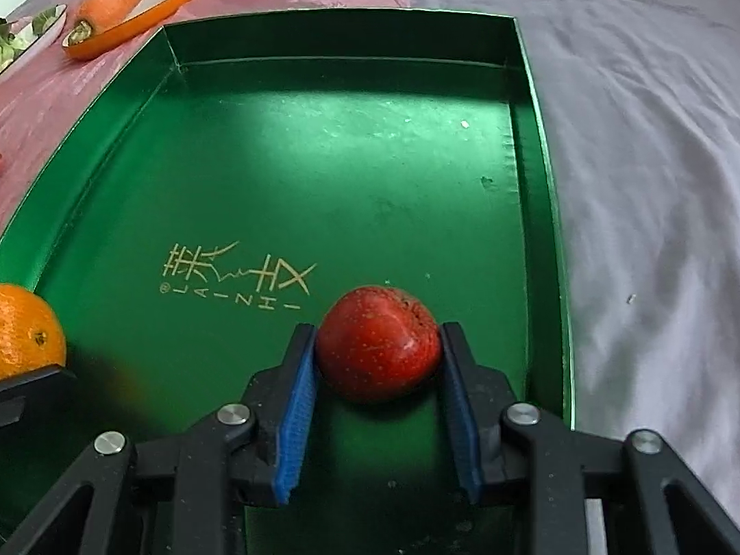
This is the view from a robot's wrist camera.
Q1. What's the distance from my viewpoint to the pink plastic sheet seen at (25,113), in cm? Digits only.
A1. 25.9

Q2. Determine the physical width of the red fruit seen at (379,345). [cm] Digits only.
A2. 3.2

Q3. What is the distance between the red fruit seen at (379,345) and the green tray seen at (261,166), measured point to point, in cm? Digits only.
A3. 11.5

